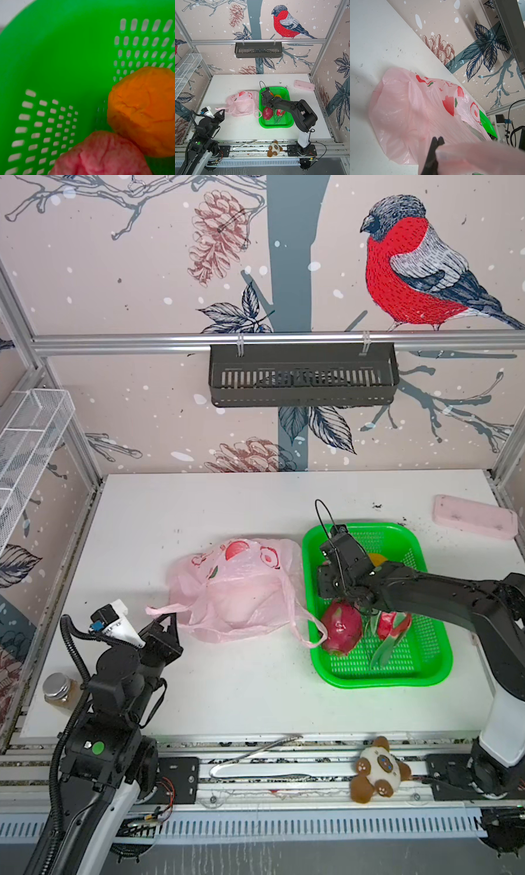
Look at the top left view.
The orange citrus at 151,113: nearer than 3.1 cm to the end effector's fingertips?
1. No
2. Yes
1
